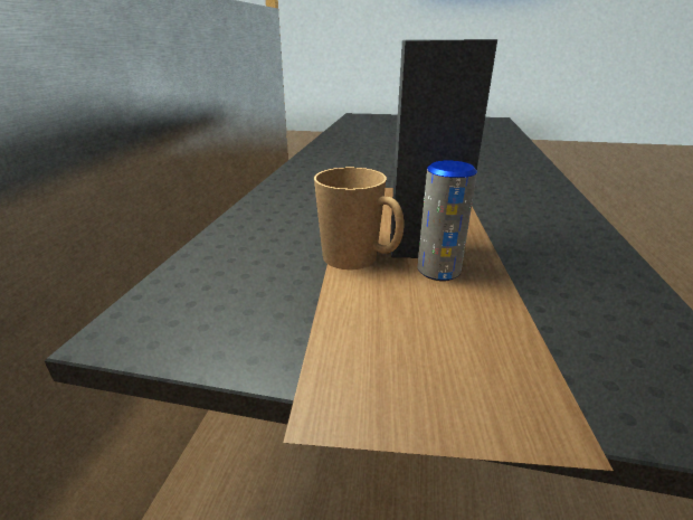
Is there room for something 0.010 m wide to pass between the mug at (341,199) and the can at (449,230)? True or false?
True
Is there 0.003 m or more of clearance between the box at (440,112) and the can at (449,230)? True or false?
True
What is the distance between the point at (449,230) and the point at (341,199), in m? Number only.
0.126
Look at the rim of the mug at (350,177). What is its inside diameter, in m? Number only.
0.083
